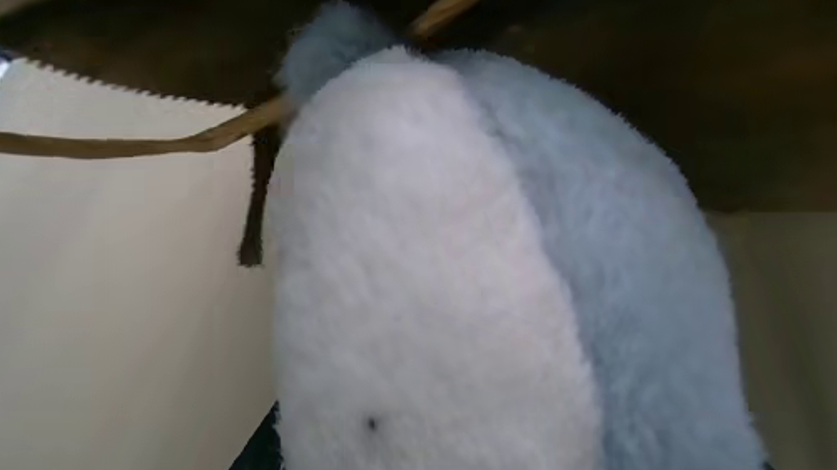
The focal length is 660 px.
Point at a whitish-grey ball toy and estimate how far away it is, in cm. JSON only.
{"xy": [480, 429], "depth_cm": 5.4}
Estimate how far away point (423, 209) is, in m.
0.06
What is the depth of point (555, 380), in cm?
5.5
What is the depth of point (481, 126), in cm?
6.1
